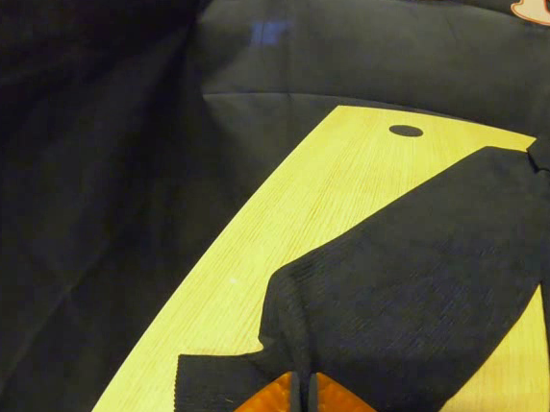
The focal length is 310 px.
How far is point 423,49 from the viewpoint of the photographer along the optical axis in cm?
53.2

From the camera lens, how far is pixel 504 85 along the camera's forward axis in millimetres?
478

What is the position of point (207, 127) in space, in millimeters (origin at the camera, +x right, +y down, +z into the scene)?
(-180, -238, 765)

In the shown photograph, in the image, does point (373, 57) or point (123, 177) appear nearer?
point (123, 177)

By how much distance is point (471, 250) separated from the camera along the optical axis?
0.612 feet

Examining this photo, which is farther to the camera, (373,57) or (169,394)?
(373,57)

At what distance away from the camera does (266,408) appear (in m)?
0.088

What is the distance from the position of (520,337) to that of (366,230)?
13.9 cm

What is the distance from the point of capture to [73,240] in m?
0.409

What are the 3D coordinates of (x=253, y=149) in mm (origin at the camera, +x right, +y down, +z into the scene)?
(-63, -182, 841)

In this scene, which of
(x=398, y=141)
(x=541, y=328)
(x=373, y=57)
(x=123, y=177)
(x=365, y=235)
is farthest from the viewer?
(x=373, y=57)

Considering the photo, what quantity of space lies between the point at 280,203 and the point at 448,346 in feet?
0.607

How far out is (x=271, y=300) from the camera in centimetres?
16.7

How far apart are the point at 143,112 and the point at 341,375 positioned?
609mm

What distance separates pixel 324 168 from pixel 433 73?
0.480 metres

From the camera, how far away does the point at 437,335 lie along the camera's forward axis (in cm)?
13.6

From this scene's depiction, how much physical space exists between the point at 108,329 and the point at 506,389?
56.5 cm

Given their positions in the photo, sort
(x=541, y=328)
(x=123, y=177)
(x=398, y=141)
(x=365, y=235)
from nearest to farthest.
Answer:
1. (x=541, y=328)
2. (x=365, y=235)
3. (x=398, y=141)
4. (x=123, y=177)

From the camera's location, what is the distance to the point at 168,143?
0.640 meters

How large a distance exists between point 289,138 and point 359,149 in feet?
1.502

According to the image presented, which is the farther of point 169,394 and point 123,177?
point 123,177

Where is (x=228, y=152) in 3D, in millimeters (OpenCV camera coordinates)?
(-132, -174, 841)

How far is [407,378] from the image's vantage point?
0.385 ft
